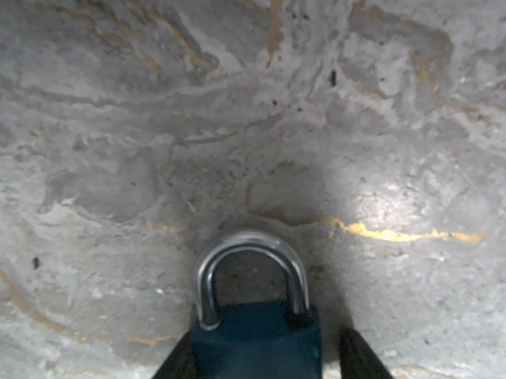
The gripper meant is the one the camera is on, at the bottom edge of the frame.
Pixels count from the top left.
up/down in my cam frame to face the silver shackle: up
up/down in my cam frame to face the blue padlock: up
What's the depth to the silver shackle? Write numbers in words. seventy-nine millimetres
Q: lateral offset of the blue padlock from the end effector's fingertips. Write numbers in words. left: four millimetres
